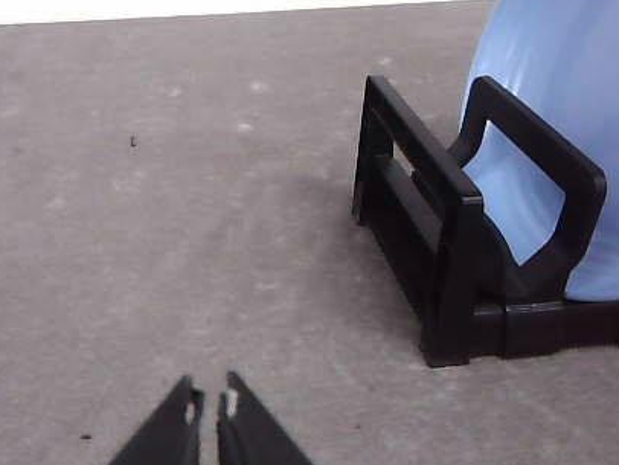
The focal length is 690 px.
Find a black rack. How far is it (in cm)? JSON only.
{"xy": [479, 302], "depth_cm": 28.1}
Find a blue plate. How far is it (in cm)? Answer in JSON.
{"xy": [580, 32], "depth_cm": 33.2}
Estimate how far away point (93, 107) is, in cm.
51.1
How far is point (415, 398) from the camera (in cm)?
26.7
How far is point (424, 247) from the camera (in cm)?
28.7
